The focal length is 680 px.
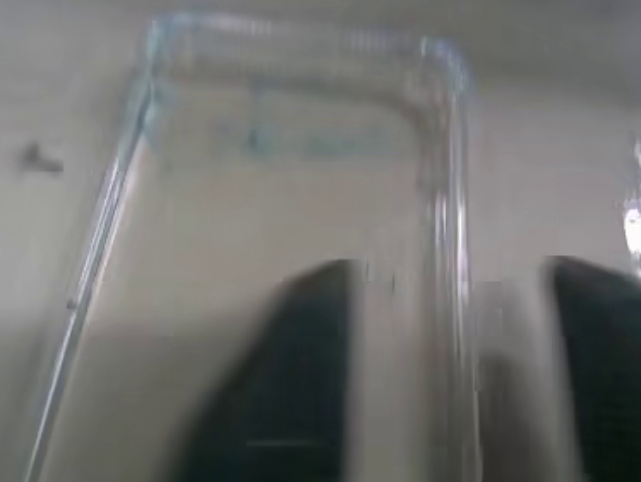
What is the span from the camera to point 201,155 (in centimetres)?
12.1

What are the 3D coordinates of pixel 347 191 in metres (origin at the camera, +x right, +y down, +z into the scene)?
(0.005, -0.009, 0.117)

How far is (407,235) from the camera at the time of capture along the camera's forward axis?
11.2cm

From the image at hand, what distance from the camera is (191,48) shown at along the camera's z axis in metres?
0.135

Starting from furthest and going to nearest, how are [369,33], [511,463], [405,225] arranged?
[369,33] → [405,225] → [511,463]

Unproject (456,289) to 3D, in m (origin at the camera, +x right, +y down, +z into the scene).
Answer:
(0.022, 0.008, 0.107)

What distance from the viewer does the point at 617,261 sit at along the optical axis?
0.367 feet

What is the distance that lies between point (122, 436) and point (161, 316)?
0.72 inches

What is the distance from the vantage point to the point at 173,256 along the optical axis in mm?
109

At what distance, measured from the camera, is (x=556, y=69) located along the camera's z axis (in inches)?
5.43

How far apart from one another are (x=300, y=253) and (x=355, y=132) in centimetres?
2.8

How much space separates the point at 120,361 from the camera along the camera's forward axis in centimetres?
9.8

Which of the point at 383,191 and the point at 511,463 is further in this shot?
the point at 383,191

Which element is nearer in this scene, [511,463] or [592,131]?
[511,463]

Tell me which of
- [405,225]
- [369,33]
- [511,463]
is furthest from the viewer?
[369,33]

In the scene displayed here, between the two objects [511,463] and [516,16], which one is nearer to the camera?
[511,463]

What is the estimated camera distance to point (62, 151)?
12.0cm

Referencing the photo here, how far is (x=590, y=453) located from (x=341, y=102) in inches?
2.99

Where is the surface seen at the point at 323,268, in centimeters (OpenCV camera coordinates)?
(0.1, 0.4, 10.8)

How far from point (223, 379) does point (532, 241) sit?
5.6 cm

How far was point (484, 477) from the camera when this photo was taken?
0.300 feet

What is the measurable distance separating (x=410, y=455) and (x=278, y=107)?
0.223 ft
